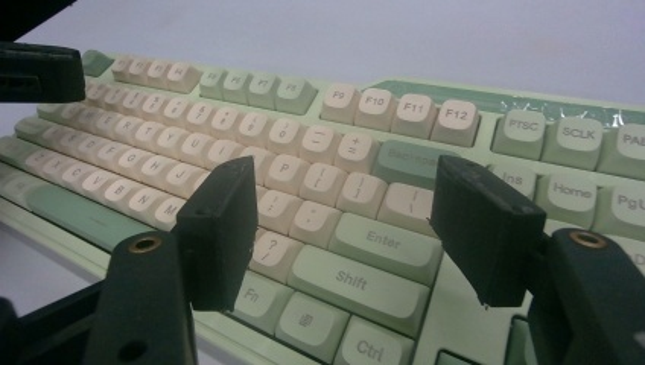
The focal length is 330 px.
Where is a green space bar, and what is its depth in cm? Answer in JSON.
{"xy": [101, 225], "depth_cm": 15.9}
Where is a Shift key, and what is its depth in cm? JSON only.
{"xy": [356, 286], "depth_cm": 11.7}
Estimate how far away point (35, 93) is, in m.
0.176
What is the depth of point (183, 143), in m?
0.180
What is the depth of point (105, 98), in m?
0.217
